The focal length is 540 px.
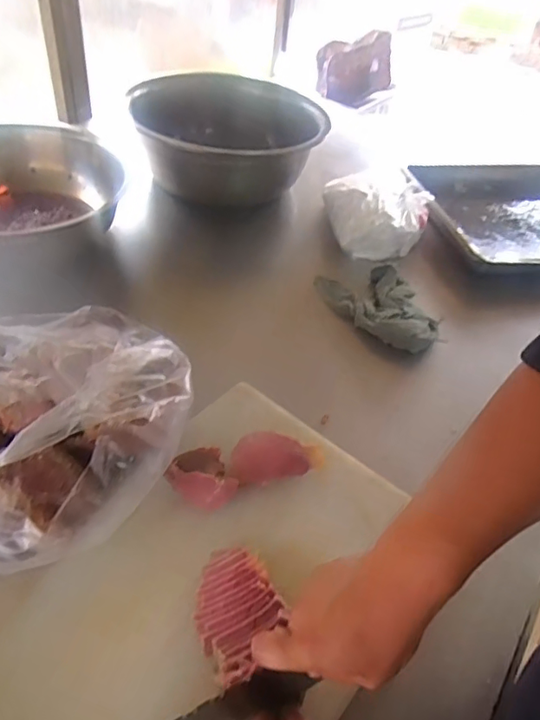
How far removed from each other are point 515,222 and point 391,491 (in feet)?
2.655

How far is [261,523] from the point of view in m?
0.575

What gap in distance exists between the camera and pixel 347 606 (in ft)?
1.186

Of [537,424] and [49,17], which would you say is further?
[49,17]

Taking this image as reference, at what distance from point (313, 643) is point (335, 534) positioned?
0.717 ft

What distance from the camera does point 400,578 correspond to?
1.185 feet

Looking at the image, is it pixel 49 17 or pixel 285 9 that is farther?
pixel 285 9

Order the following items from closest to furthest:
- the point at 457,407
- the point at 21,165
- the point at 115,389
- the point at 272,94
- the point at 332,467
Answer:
1. the point at 115,389
2. the point at 332,467
3. the point at 457,407
4. the point at 21,165
5. the point at 272,94

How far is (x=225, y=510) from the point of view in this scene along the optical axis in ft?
1.887

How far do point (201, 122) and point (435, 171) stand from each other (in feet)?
1.785

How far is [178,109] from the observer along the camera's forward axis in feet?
3.994

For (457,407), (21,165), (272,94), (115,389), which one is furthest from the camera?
(272,94)

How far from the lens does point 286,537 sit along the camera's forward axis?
57.2 centimetres

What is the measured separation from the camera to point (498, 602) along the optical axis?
531 mm

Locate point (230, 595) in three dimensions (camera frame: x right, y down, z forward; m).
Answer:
(-0.036, 0.218, 0.500)

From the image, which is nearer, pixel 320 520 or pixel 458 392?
pixel 320 520

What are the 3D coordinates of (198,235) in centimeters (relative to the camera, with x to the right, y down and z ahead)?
(-15.1, -26.5, 116.0)

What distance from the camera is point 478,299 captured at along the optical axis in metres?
0.958

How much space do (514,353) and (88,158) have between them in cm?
82.8

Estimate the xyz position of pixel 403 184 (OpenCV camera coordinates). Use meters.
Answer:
(0.267, -0.352, 1.098)

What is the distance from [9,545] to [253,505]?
0.238 metres

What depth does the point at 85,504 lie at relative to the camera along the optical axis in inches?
17.76

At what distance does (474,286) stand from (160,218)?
633 millimetres
